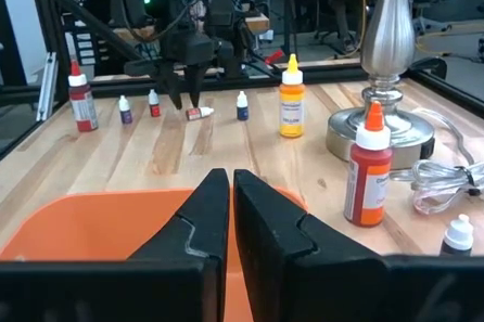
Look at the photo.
(1) Approach-axis distance from fingertips to the orange oblong plastic tray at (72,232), please. (in inches) Leave out the unit.
Solution: 5.3
(2) How do I get my jaws over to the white cap at (458,239)? Need all three directions. (in inches)
Solution: 7.3 to the right, 4.6 down and 5.0 forward
(3) how far left-right is the yellow bottle relative to the hand
(in inches)
Solution: 4.5 to the right
(4) Operator question: is the orange oblong plastic tray to the gripper's left in this view? True or false?
Solution: True
(5) How far must the jaws travel forward to reach the level of the yellow bottle, in inches? Leave out the unit.
Solution: 15.1
